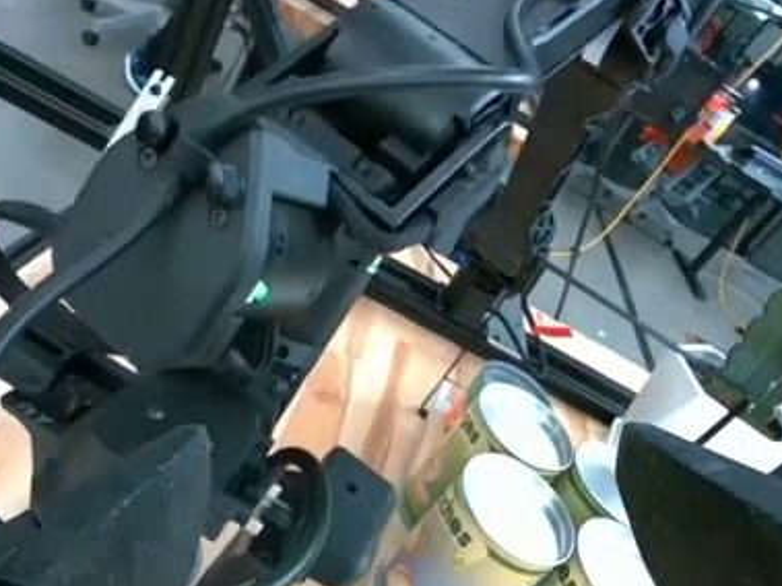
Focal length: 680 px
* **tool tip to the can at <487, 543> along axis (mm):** 175
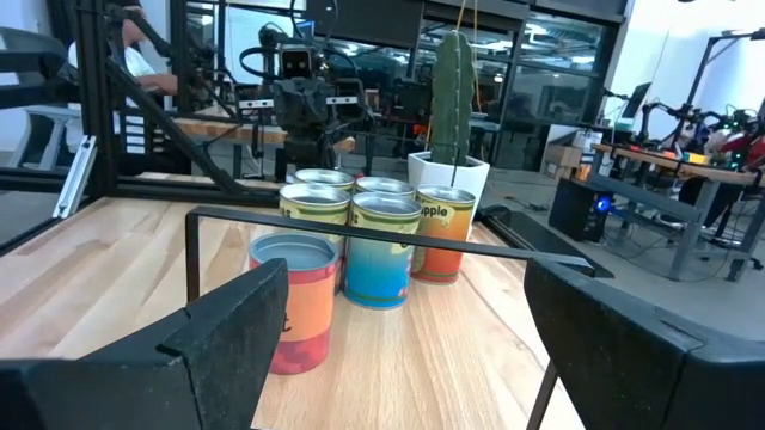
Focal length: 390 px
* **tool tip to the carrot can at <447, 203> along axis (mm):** 304
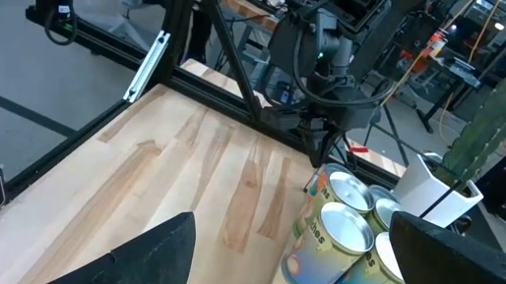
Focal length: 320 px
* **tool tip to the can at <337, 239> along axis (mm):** 191
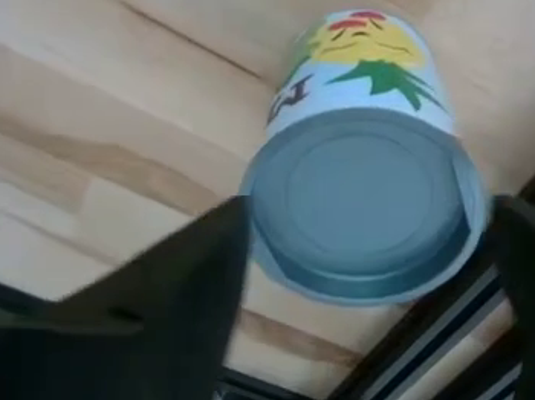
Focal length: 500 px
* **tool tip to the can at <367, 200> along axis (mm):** 8
